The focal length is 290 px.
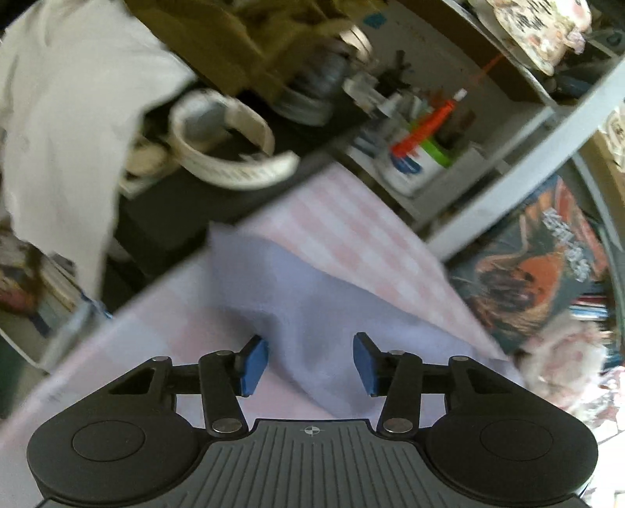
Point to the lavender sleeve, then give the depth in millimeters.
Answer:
(305, 297), 198 millimeters

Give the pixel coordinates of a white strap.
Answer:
(227, 156)

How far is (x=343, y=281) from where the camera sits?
0.771 feet

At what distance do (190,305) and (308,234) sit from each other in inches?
5.00

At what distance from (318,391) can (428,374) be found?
9.6 cm

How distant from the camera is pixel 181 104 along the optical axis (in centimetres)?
16.7

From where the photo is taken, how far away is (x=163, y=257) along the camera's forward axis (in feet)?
0.500

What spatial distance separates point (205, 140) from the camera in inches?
7.51

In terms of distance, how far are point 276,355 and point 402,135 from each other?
392 millimetres

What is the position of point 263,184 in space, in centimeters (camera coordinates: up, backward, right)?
(5.7, -18.9, -3.4)

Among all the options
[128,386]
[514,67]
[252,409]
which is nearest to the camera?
[128,386]

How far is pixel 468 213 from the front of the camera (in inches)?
13.78

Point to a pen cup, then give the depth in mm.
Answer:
[414, 164], 396 mm

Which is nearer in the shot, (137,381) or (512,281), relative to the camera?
(137,381)

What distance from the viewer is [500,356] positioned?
37.3 centimetres

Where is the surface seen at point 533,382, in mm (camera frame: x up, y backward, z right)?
(-192, -364, 373)

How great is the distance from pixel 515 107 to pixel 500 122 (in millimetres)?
48

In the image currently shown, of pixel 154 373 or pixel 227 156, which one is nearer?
pixel 154 373

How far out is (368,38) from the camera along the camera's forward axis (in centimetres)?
48.3

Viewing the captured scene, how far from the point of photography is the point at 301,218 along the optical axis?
0.254 metres
